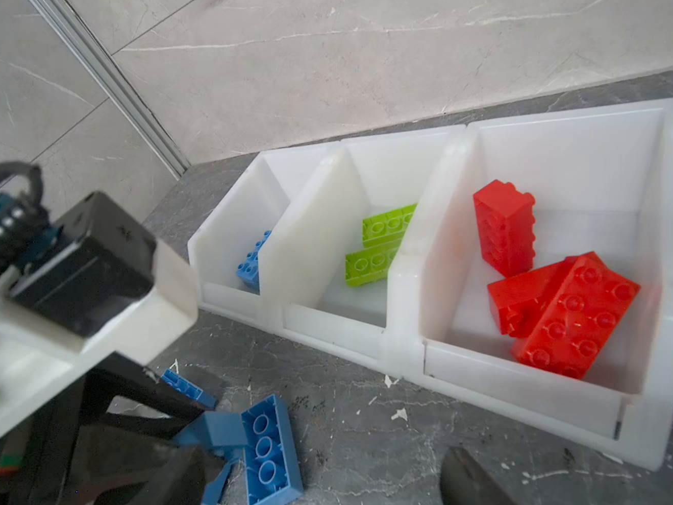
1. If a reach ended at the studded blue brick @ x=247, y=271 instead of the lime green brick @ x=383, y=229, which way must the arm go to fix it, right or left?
Right
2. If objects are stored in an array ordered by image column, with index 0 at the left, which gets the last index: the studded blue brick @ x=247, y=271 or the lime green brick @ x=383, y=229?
The lime green brick
